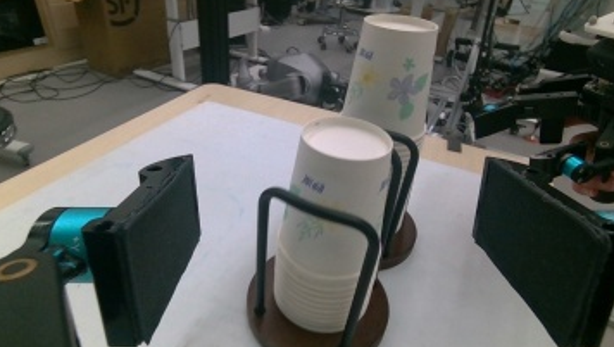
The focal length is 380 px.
[request] Out of the spot at pixel column 538, row 37 and the spot at pixel column 4, row 221, which is closer in? Reply in plain English.
[reply] Of the two, the spot at pixel column 538, row 37 and the spot at pixel column 4, row 221, the one nearest the camera is the spot at pixel column 4, row 221.
[request] camera to the spot at pixel column 30, row 182 longer than camera to the spot at pixel column 144, row 69?
[reply] No
[request] What's the camera's distance to the spot at pixel column 332, row 178? Reply in plain English.
[reply] From the viewpoint of this photo, the spot at pixel column 332, row 178 is 202 millimetres away.
[request] Is it more than 140 millimetres from the camera to the spot at pixel column 142, row 278?
[reply] No
[request] How far is the spot at pixel column 425, row 168 from where the picture was taken? Reply in plain English.
[reply] The estimated depth of the spot at pixel column 425, row 168 from the camera is 480 millimetres.
